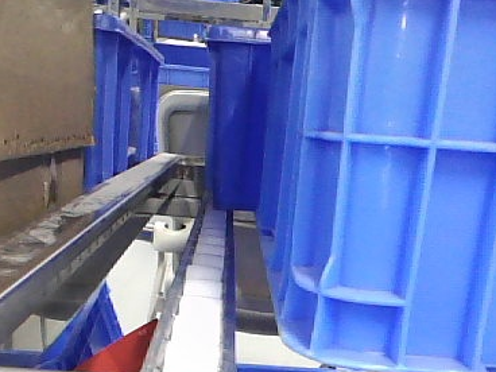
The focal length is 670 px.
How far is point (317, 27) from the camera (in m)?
0.253
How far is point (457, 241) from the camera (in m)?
0.238
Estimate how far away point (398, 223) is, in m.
0.238
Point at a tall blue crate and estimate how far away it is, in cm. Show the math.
Pixel: (239, 50)
Endpoints: (239, 28), (239, 209)
Span in pixels = 209 - 28 = 181 px
Real span ~ 17.2 cm
Depth = focal length * real span / span in pixels = 670 * 17.2 / 181 = 63.7 cm
